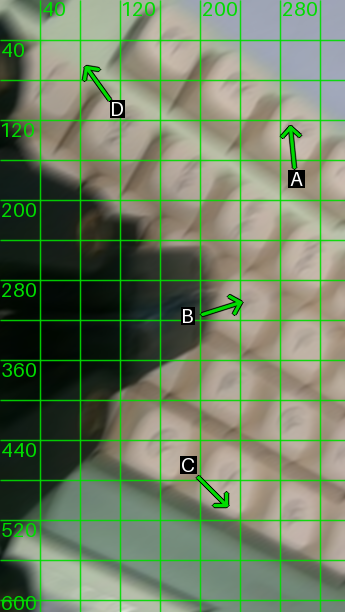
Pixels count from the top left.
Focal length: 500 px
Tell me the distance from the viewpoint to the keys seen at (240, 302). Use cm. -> Looks like 12.3 cm.
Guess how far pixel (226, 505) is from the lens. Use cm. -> 11.7 cm or so.
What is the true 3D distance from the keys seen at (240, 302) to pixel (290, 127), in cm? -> ~4.7 cm
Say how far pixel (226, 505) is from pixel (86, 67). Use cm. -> They're about 10.8 cm apart.
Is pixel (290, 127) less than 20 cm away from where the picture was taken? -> Yes.
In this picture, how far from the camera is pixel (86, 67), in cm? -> Around 11.7 cm.
